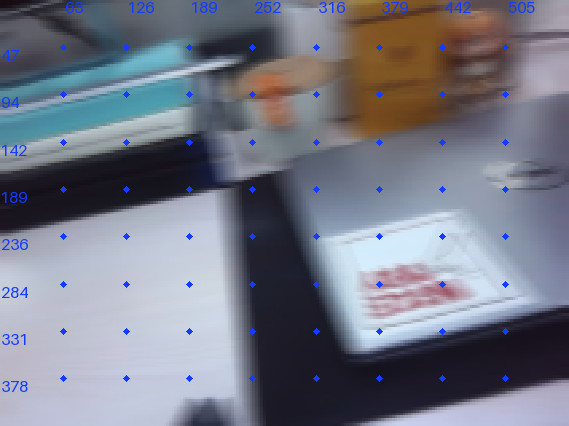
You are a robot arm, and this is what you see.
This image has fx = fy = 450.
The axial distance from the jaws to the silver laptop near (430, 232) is 18.6 cm.
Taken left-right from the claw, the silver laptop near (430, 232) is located 11.6 cm right.
